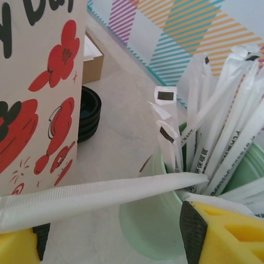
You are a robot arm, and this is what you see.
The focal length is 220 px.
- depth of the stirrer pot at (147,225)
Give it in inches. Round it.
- 8 in or so.
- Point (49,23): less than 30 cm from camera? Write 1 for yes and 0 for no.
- 1
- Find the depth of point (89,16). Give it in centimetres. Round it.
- The camera is 56 cm from point (89,16).
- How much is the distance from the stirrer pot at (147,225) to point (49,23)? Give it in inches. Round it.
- I get 7 in.
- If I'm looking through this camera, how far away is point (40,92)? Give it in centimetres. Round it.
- It's 13 cm away.
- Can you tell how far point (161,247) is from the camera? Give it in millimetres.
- Somewhere near 224 mm.
